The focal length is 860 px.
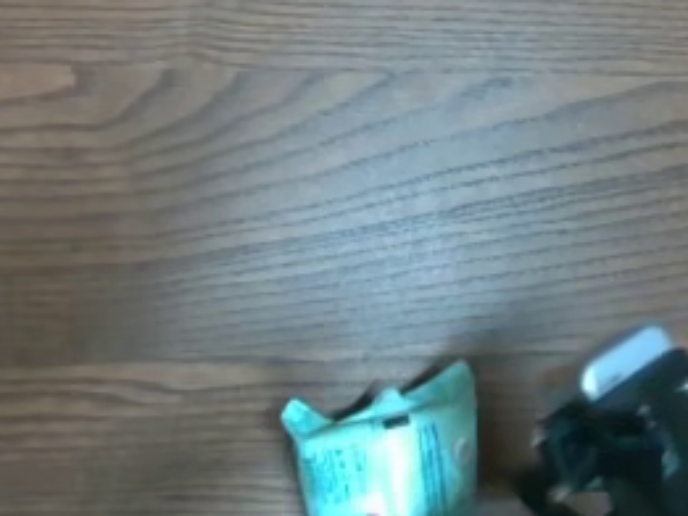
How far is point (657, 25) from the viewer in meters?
0.39

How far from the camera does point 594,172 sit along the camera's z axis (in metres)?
0.38

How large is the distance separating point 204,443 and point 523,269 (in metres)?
0.16

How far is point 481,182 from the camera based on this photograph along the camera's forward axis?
0.38m

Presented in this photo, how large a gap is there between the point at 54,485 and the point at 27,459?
15mm

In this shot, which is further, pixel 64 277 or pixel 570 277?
pixel 570 277

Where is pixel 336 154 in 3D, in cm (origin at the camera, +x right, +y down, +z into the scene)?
(-0.2, -4.5, 37.0)

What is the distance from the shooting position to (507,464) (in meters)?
0.37

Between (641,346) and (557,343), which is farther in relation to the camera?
(557,343)

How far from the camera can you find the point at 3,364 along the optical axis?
1.155ft

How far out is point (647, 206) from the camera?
385 mm

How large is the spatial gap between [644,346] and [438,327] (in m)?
0.13

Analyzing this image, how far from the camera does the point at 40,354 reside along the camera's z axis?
354 millimetres

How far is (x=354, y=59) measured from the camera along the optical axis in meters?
0.37

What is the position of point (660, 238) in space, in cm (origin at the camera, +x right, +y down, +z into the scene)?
(14.7, -0.9, 38.6)

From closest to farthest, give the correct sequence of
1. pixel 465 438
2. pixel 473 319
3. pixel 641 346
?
pixel 641 346, pixel 465 438, pixel 473 319

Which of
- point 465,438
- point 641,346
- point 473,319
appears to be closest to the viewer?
point 641,346

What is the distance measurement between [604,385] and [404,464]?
108 mm

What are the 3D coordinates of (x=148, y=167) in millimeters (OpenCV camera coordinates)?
(-79, -38, 361)

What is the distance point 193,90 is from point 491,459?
0.668 feet

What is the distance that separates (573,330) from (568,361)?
1.4 cm

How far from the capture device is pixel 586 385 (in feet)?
0.81
